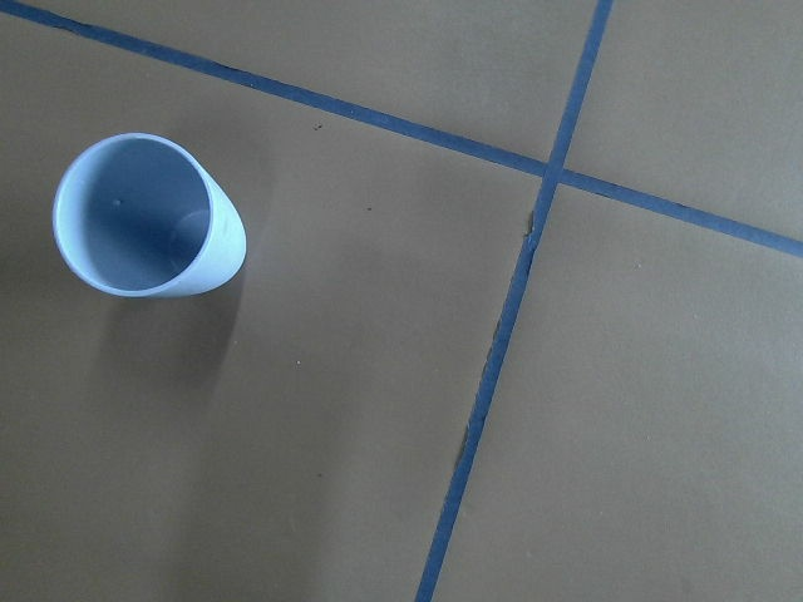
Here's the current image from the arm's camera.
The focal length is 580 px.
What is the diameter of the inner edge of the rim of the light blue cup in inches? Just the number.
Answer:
2.9
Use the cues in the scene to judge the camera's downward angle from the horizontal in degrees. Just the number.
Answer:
87
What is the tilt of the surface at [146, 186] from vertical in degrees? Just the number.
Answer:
6
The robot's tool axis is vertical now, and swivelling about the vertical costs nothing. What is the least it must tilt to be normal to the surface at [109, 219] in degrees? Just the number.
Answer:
87
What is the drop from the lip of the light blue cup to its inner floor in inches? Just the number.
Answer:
4.0
